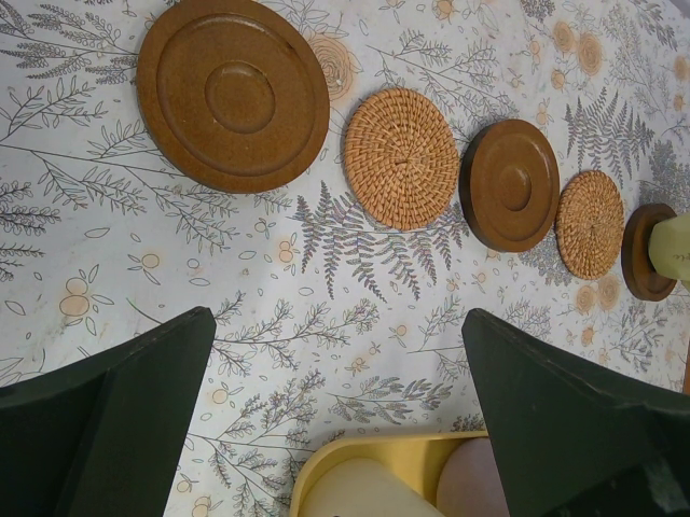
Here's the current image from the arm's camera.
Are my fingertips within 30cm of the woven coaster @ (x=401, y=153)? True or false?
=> True.
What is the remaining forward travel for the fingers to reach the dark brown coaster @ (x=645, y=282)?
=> 192mm.
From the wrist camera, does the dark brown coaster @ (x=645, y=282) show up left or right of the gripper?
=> Right.
